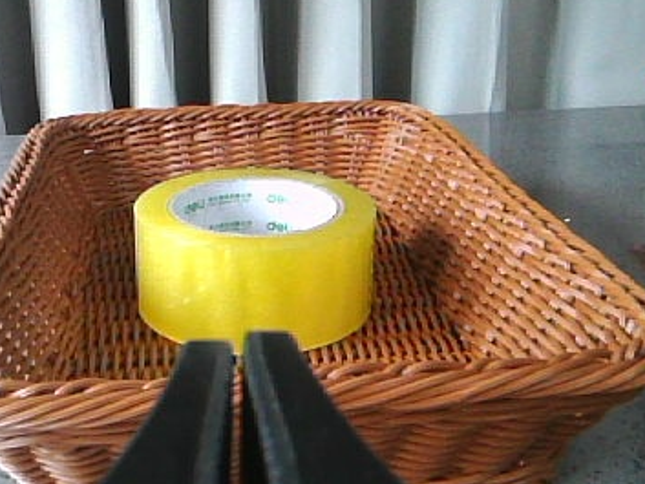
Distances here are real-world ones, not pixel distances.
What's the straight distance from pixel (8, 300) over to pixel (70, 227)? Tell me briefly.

About 13.2 centimeters, straight-line.

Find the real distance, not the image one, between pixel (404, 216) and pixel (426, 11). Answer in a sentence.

They're about 32.5 centimeters apart.

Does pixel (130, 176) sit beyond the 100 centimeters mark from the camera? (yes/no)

No

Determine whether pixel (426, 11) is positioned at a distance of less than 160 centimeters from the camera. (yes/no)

Yes

